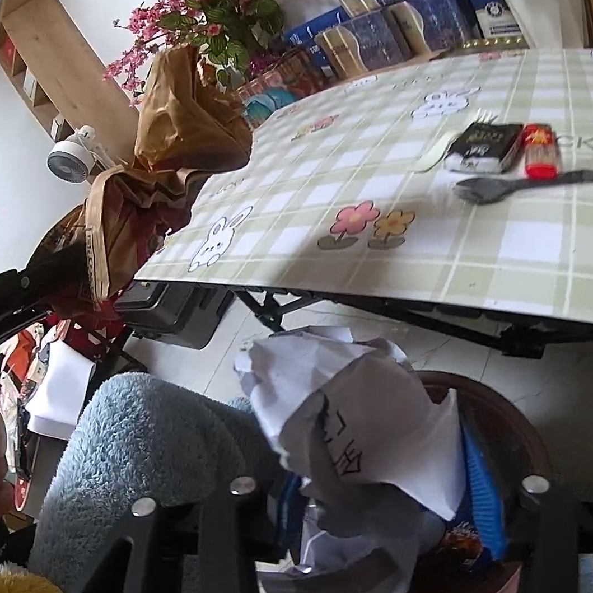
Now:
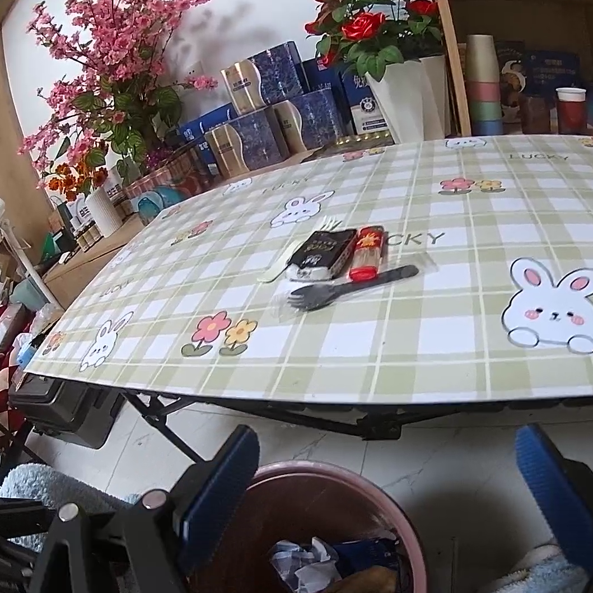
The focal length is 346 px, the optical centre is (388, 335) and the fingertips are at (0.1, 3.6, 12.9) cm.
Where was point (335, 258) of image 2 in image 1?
[505, 151]
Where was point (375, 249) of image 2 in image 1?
[549, 147]
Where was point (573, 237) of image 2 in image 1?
out of view
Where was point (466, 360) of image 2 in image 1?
out of view
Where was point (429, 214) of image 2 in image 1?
out of view
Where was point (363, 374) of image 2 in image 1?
[554, 283]
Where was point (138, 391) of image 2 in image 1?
[260, 288]
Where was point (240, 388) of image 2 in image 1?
[399, 286]
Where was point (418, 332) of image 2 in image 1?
out of view
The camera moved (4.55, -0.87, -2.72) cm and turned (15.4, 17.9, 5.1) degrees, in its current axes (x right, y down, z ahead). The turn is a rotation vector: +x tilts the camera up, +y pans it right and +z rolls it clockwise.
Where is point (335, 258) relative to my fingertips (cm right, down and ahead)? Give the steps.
In image 1: (505, 151)
Lens distortion: too large to triangulate
Depth ≈ 28.5 cm
Right of the camera ≈ -4.5 cm
Down from the camera ≈ -6.5 cm
From the fingertips = (right, down, depth) − fingertips = (-4.5, -6.5, 28.5) − (0.1, 3.6, 12.9) = (-4.6, -10.1, 15.6) cm
Between the fingers? no
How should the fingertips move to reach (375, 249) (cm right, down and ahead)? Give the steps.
In image 1: (549, 147)
Lens distortion: too large to triangulate
Depth ≈ 28.6 cm
Right of the camera ≈ -1.1 cm
Down from the camera ≈ -7.3 cm
From the fingertips = (right, down, depth) − fingertips = (-1.1, -7.3, 28.6) − (0.1, 3.6, 12.9) = (-1.2, -10.9, 15.7) cm
Between the fingers? no
